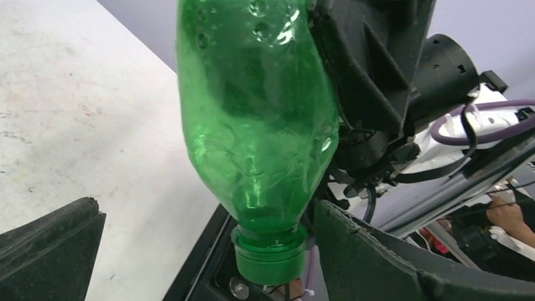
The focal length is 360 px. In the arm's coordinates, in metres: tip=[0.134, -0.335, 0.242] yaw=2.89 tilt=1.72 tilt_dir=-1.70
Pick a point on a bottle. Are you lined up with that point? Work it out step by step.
Bottle: pixel (260, 115)
Spot straight below the gripper: (205, 205)
Error right in the image: about -0.013 m (as if seen from straight overhead; perspective puts the point's pixel right of the landing spot)
Error up in the image: about -0.003 m
Image right, in the arm's axes = (cos(yaw), sin(yaw)) = (cos(2.89), sin(2.89)) = (-0.969, 0.249)
Image up, in the arm's axes = (-sin(yaw), cos(yaw)) = (-0.249, -0.969)
Move = error right * image right + error up * image up = -0.013 * (-0.969, 0.249) + (-0.003) * (-0.249, -0.969) = (0.013, 0.000) m
New position = tip + move = (0.134, -0.335) + (0.013, 0.000) = (0.147, -0.335) m
Distance to move = sqrt(0.013^2 + 0.000^2) = 0.013 m
Lined up (within 0.02 m)? 0.013 < 0.02, so yes
